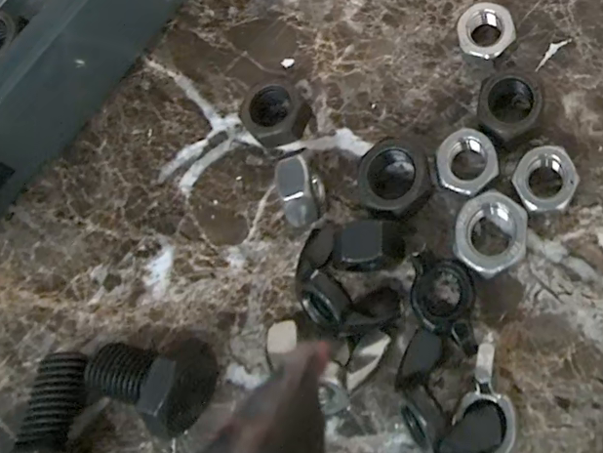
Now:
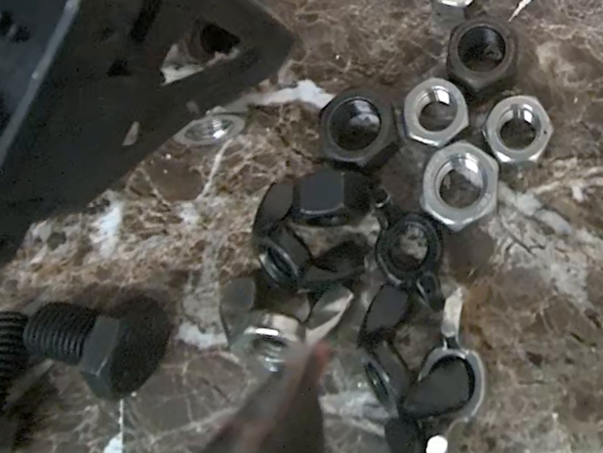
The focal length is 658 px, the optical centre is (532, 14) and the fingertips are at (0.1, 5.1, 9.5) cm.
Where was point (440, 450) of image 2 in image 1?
out of view
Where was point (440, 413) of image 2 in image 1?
out of view
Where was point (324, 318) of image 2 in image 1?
[363, 362]
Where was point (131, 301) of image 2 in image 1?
[182, 342]
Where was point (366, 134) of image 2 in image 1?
[401, 182]
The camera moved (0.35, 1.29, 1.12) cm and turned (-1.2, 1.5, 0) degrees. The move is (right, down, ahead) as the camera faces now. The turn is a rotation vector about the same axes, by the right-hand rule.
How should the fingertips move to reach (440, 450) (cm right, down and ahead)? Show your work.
Same point in image 1: out of view, so can't triangulate
Depth ~ 16.8 cm
Right of the camera ~ -2.4 cm
Down from the camera ~ 10.4 cm
Offset = (right, down, depth) - fingertips = (-2.4, 10.4, 16.8) - (0.1, 5.1, 9.5) = (-2.5, 5.3, 7.3) cm
Between the fingers? no
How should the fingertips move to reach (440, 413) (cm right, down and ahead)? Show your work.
Same point in image 1: out of view, so can't triangulate
Depth ~ 17.9 cm
Right of the camera ~ -2.5 cm
Down from the camera ~ 10.1 cm
Offset = (right, down, depth) - fingertips = (-2.5, 10.1, 17.9) - (0.1, 5.1, 9.5) = (-2.6, 5.0, 8.4) cm
Between the fingers? no
